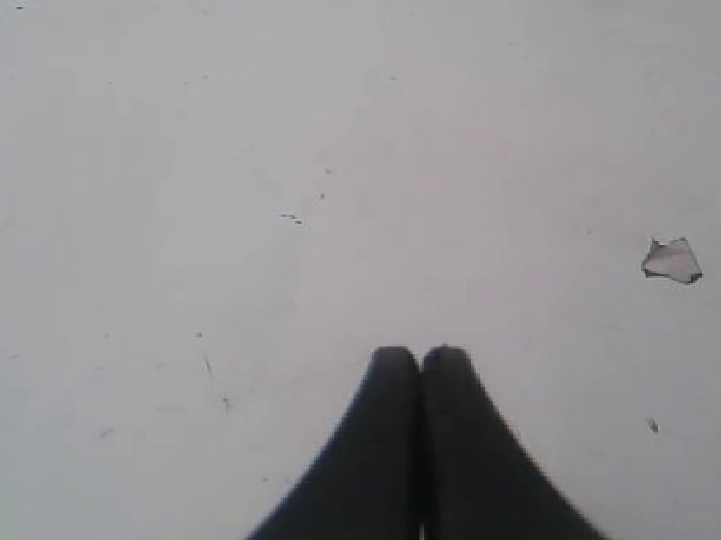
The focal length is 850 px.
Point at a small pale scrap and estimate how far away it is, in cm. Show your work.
Position in the image: (671, 259)
Edge pixels: (643, 261), (697, 261)
Apparent span = 697 - 643 = 54 px
Real span ~ 1.9 cm
Distance from the camera = focal length * real span / apparent span = 850 * 1.9 / 54 = 29.9 cm
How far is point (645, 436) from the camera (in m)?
0.259
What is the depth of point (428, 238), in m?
0.320
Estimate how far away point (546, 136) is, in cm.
36.5
